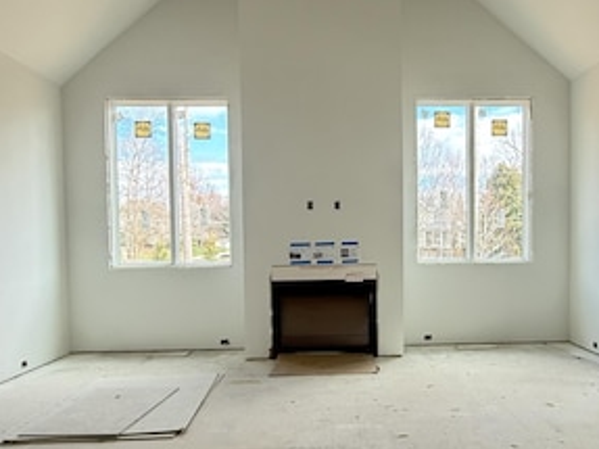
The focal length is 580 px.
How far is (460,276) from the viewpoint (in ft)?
20.9

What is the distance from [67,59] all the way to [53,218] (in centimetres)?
165

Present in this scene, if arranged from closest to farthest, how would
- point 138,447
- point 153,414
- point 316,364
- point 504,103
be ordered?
1. point 138,447
2. point 153,414
3. point 316,364
4. point 504,103

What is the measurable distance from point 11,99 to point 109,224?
1.63 m

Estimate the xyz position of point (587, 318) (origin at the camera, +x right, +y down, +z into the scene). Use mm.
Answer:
(3122, 1018, 5852)

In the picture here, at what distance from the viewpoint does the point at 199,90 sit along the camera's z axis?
6.74 metres

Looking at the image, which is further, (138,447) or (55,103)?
(55,103)

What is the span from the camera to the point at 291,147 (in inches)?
234

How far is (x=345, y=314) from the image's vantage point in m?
5.93

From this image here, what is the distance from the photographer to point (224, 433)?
11.8 ft

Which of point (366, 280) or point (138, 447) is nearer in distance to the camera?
point (138, 447)

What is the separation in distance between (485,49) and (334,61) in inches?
74.2

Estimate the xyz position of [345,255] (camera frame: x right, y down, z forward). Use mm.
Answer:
(496, 334, 5856)

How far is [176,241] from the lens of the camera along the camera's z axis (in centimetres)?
676

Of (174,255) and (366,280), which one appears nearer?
(366,280)

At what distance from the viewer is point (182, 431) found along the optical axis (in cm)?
364

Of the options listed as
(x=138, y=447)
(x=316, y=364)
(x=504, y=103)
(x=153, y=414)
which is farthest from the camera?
(x=504, y=103)

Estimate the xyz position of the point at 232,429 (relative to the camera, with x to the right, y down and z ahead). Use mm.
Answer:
(-410, 1317, 3671)

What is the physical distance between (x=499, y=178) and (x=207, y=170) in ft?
11.0

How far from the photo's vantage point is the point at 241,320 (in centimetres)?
662

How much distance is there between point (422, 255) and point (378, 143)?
146 centimetres

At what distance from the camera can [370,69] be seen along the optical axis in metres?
5.91

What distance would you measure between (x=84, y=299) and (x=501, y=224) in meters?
4.81
